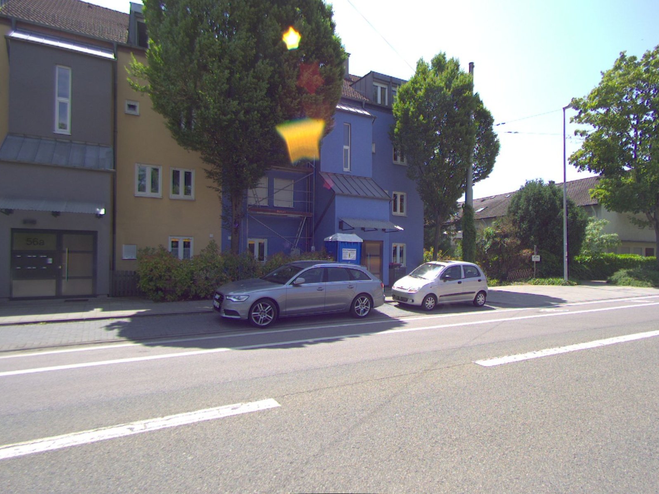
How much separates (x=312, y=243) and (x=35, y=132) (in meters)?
10.9

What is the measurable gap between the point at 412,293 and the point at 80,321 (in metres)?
8.99

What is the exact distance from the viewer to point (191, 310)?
11.0m

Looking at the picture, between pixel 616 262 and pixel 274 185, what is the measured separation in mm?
27274

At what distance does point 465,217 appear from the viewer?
64.1 ft

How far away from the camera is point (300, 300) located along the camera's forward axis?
34.0 feet

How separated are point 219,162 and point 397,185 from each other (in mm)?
10533

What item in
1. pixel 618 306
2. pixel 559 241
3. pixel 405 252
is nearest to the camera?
pixel 618 306

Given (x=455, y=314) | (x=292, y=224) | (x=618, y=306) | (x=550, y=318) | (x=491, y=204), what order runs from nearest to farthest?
1. (x=550, y=318)
2. (x=455, y=314)
3. (x=618, y=306)
4. (x=292, y=224)
5. (x=491, y=204)

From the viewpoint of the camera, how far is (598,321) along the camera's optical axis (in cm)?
899

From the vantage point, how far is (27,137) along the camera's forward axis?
1344 cm

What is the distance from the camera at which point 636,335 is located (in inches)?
290

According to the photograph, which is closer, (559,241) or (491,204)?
(559,241)

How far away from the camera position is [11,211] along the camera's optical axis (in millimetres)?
12150

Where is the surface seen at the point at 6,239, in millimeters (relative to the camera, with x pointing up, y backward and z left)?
(198, -12143, 9452)

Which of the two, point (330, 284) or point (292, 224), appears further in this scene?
point (292, 224)

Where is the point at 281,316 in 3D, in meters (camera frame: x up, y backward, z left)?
(-1.77, -10.78, 1.27)

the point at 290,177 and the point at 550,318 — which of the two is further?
the point at 290,177

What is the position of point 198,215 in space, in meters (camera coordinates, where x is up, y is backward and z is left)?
(1.27, -17.13, 5.46)

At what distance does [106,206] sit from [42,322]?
4.93 meters

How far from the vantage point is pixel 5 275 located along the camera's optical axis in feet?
39.5

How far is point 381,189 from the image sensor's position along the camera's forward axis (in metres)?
19.0

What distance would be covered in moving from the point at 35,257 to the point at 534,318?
46.5 feet
